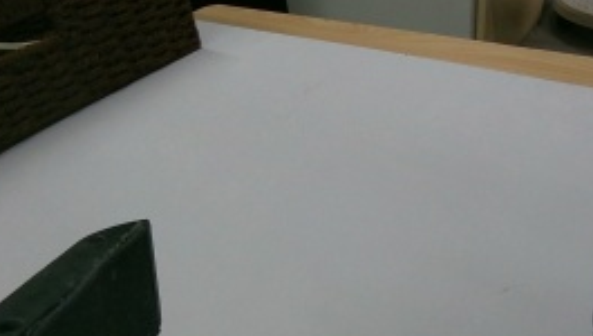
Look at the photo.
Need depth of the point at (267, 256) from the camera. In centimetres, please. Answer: I'd estimate 28.6 centimetres.
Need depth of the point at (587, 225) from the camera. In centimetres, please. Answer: I'd estimate 25.7 centimetres.
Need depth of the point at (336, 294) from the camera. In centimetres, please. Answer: I'd estimate 25.3 centimetres.
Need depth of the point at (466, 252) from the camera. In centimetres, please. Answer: I'd estimate 25.9 centimetres.
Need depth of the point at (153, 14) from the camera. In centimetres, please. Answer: I'd estimate 52.0 centimetres.
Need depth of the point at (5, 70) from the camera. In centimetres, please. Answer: I'd estimate 43.2 centimetres.
